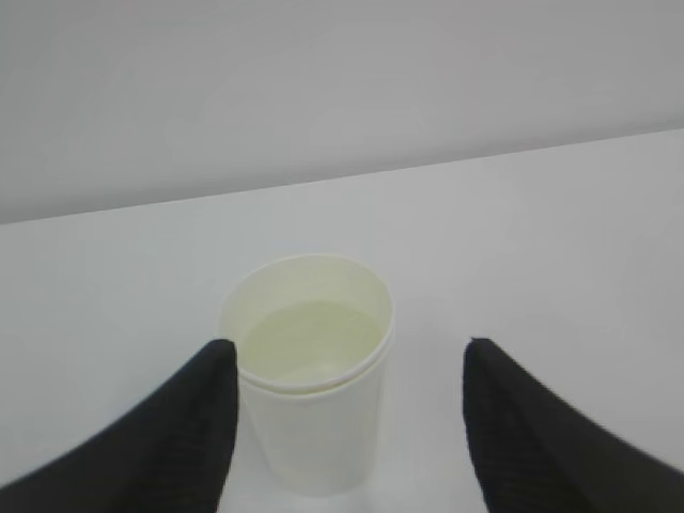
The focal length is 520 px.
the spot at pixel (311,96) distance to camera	45 cm.
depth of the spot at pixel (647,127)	53 cm.
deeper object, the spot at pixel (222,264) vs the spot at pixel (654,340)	The spot at pixel (222,264).
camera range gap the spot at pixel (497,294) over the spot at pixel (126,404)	5 cm.
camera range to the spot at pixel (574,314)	31 cm.
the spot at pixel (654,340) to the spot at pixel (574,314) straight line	4 cm.
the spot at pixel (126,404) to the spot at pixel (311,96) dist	28 cm.
